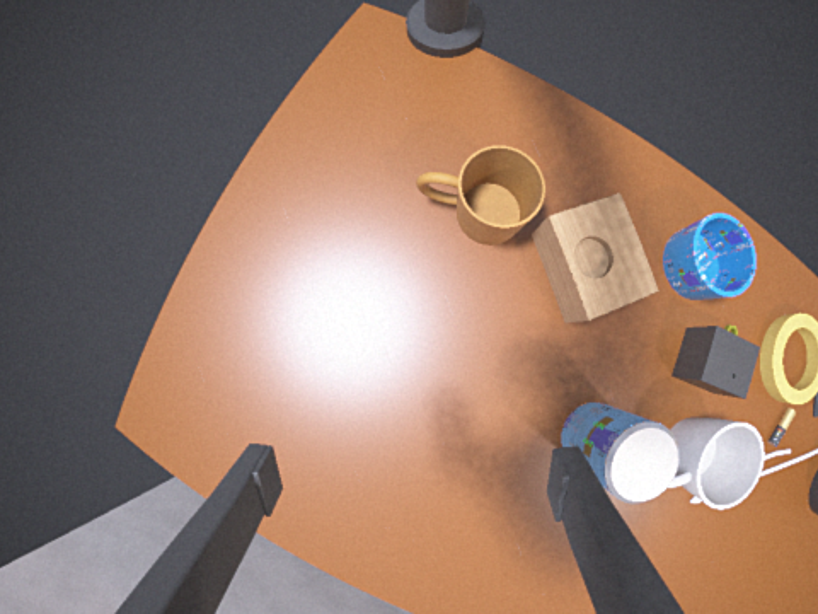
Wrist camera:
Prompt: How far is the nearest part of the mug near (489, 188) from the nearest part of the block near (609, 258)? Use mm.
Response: 11 mm

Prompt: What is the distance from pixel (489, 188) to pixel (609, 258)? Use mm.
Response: 137 mm

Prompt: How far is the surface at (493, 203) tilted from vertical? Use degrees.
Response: 90°

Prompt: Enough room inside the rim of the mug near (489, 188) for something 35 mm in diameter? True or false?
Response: true

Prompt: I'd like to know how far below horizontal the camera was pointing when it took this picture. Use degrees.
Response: 85°

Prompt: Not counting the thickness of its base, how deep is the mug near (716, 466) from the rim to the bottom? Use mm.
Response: 75 mm

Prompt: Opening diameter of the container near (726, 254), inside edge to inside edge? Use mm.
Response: 74 mm

